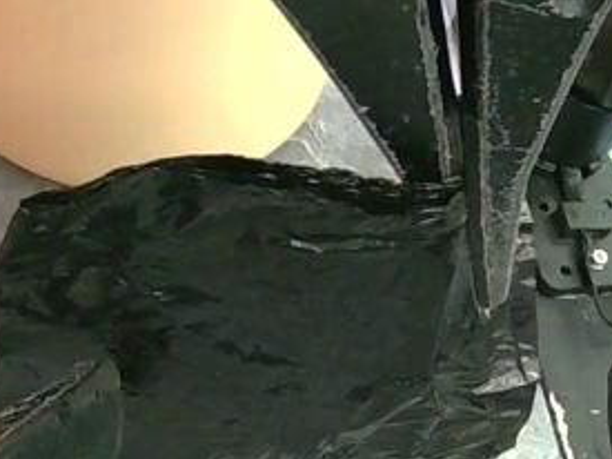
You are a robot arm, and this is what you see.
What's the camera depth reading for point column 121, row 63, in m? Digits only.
0.339
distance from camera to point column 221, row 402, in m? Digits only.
0.159
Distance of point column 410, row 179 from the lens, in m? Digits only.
0.130
